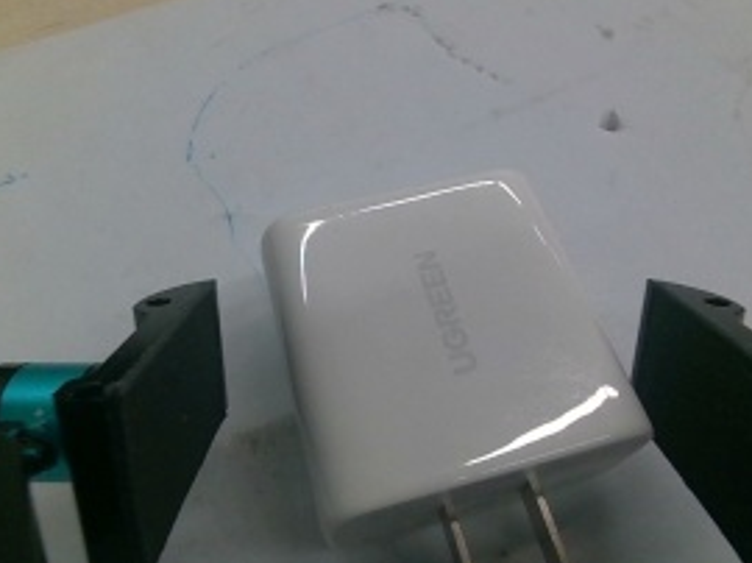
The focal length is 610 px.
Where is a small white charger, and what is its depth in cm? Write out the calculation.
Location: (449, 349)
Endpoints: (306, 435), (619, 367)
Size in the image = √((619 − 306)² + (435 − 367)²) = 320 px
Actual size ≈ 4.6 cm
Depth = focal length × actual size / size in the image = 610 × 4.6 / 320 = 8.8 cm
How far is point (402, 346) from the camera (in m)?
0.09
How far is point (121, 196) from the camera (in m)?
0.13
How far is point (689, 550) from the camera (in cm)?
9.8
